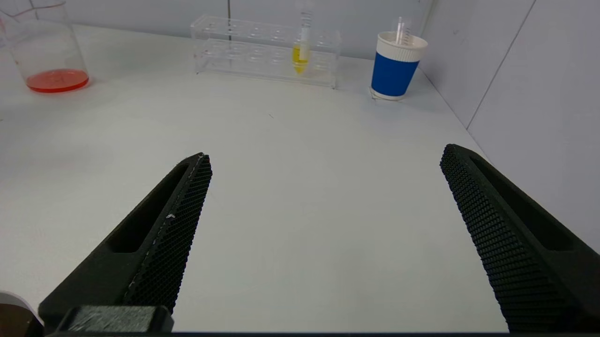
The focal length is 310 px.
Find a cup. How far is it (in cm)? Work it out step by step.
Position in the image: (399, 56)
Endpoints: (393, 100), (402, 44)
Span in pixels = sqrt((402 - 393)^2 + (100 - 44)^2) = 57 px
Actual span: about 9.0 cm
Depth = focal length * actual span / span in pixels = 310 * 9.0 / 57 = 48.9 cm
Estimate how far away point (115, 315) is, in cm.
6.2
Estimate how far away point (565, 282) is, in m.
0.064
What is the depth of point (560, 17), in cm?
31.1
